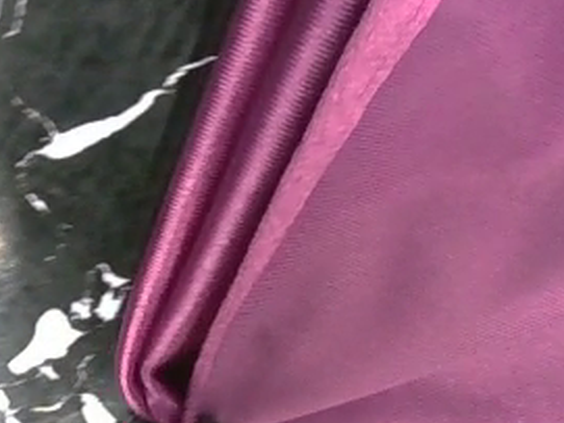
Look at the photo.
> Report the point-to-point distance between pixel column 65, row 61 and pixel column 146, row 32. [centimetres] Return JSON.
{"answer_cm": 1.2}
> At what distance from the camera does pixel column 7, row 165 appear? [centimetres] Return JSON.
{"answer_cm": 11.9}
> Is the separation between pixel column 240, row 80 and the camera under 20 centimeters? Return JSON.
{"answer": true}
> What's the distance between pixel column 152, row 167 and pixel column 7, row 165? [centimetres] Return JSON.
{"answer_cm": 2.2}
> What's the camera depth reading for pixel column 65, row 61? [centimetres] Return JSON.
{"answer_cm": 11.5}
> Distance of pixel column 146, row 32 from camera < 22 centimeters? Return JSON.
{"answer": true}
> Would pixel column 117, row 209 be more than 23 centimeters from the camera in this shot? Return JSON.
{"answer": false}
